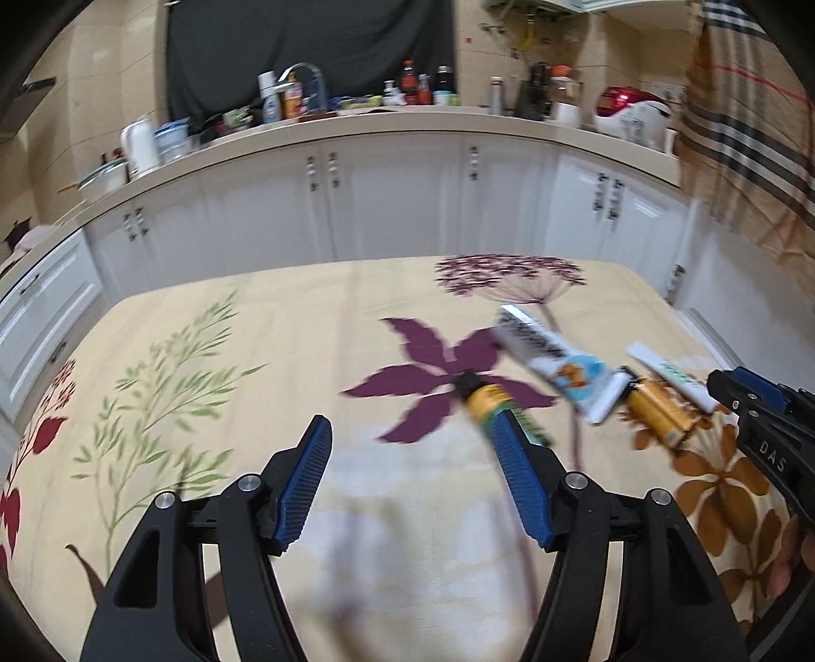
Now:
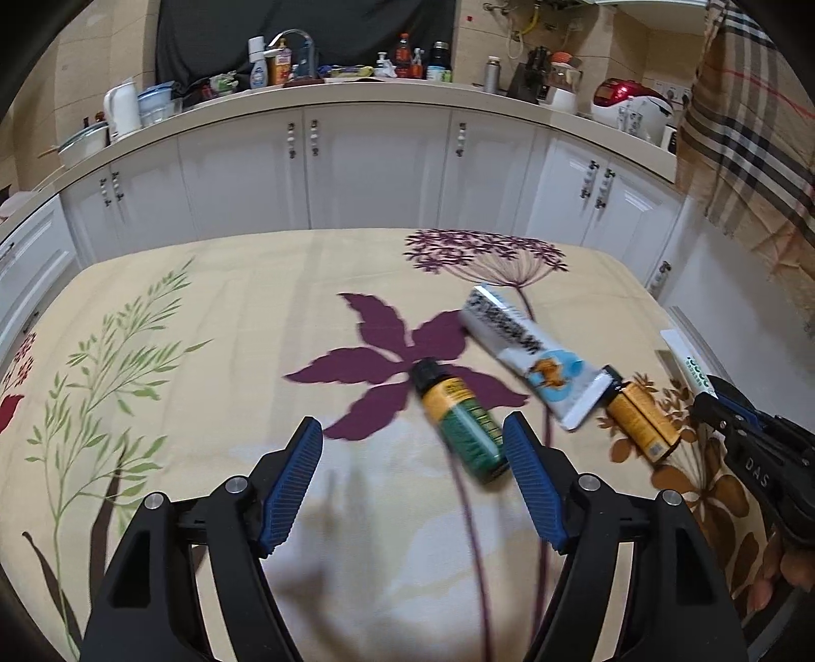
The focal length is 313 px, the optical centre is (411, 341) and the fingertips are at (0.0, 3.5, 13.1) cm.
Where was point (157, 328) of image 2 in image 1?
[210, 354]
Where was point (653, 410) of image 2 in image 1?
[668, 402]
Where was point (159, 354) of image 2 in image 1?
[215, 377]
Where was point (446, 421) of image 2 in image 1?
[489, 421]
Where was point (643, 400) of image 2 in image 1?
[659, 394]
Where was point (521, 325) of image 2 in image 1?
[546, 336]
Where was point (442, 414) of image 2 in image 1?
[486, 415]
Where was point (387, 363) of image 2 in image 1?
[433, 376]
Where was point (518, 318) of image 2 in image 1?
[543, 330]
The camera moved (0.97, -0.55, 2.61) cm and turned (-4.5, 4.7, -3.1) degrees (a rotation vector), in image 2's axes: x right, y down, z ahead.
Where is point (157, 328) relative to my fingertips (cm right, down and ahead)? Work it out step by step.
In image 1: (210, 354)
Lens distortion: too large to triangulate
Estimated depth ≈ 18.7 cm
Right of the camera ≈ -20.2 cm
Down from the camera ≈ -1.1 cm
Offset = (right, down, depth) - fingertips = (-20.2, -1.1, 18.7) - (0.0, 3.5, 13.1) = (-20.2, -4.6, 5.6) cm
Between the fingers? no
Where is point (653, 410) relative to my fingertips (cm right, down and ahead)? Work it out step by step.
In image 1: (668, 402)
Lens distortion: too large to triangulate
Estimated depth ≈ 14.1 cm
Right of the camera ≈ 14.3 cm
Down from the camera ≈ 4.1 cm
Offset = (right, down, depth) - fingertips = (14.3, 4.1, 14.1) - (0.0, 3.5, 13.1) = (14.3, 0.6, 1.0) cm
Between the fingers? no
